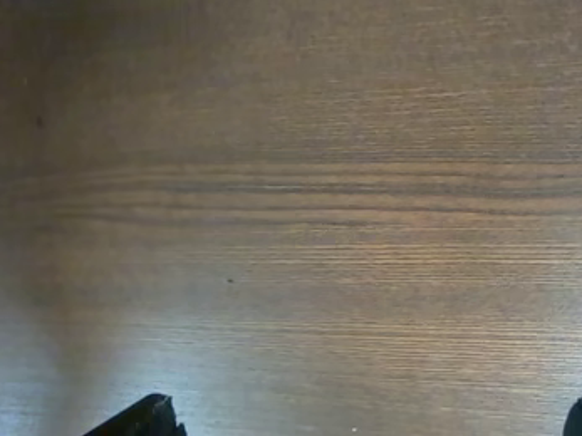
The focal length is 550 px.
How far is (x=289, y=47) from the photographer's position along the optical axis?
0.326m

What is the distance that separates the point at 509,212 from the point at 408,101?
0.084m

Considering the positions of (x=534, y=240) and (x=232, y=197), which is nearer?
(x=534, y=240)

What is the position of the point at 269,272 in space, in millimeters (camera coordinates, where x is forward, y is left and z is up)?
(346, 12, -34)

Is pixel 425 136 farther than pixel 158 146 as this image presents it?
No

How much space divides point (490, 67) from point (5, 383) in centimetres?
40.3

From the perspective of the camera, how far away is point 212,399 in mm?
370

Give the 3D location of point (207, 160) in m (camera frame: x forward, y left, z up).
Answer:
(0.353, 0.051, 0.036)

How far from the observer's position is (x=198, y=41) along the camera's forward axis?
13.63 inches

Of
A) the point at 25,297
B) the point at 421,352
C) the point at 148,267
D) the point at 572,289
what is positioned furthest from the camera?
the point at 25,297

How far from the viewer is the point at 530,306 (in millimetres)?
291

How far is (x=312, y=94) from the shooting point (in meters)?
0.324

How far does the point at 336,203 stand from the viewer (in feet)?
1.068

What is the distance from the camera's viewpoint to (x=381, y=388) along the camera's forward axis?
1.074 feet

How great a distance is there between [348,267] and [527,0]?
179 millimetres

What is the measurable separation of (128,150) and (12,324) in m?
0.161

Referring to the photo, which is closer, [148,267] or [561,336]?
[561,336]

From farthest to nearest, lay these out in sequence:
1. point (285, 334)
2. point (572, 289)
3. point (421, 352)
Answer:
1. point (285, 334)
2. point (421, 352)
3. point (572, 289)

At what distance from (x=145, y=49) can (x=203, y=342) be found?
0.191 meters

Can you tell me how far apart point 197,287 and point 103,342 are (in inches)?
3.36

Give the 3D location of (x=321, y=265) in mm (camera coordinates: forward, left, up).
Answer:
(333, -20, -29)

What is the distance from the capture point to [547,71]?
276 mm

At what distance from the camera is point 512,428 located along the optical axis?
301 millimetres
